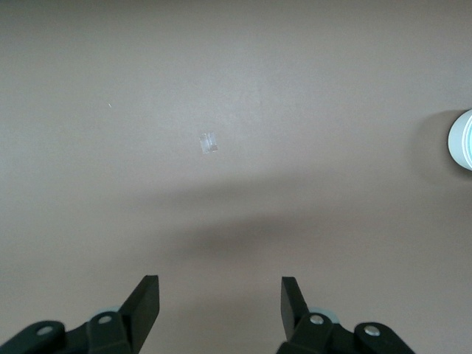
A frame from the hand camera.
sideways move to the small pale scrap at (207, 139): left: 38 mm
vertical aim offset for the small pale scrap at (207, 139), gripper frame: up: 100 mm
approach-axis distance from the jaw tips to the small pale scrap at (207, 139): 293 mm
